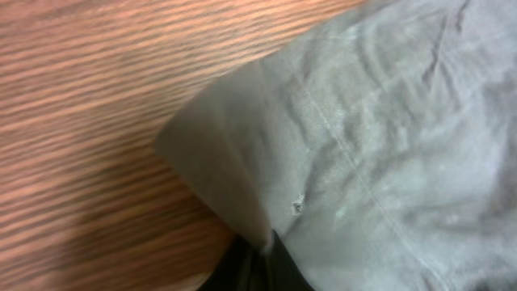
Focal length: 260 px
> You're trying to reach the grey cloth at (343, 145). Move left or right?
right
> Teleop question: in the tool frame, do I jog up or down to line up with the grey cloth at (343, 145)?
up
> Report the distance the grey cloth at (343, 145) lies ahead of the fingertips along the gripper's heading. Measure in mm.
22
